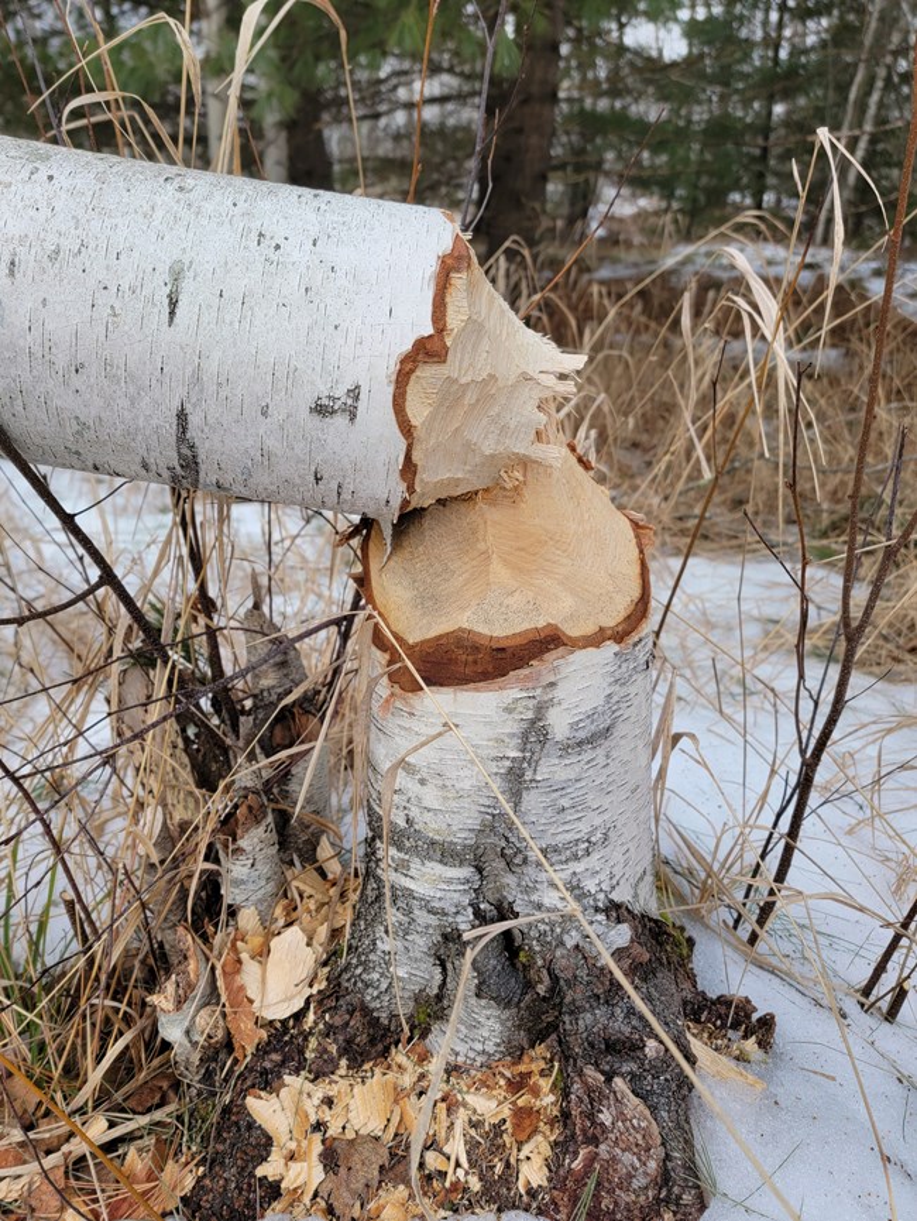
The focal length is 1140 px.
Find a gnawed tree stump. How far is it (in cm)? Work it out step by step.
Position in the image: (570, 789)
Endpoints: (480, 496), (593, 1213)
Span in pixels = √((593 − 480)² + (1213 − 496)²) = 726 px
True span ≈ 49.2 cm
Distance from the camera = focal length × true span / span in pixels = 1140 × 49.2 / 726 = 77.3 cm
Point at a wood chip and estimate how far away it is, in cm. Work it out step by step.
Position in the image: (280, 976)
Endpoints: (260, 1017), (301, 929)
Span in pixels = √((301 − 260)² + (1017 − 929)²) = 97 px
True span ≈ 7.4 cm
Distance from the camera = focal length × true span / span in pixels = 1140 × 7.4 / 97 = 87.0 cm
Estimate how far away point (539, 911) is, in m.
0.784
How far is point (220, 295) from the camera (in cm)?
64.3
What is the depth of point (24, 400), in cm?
67.1
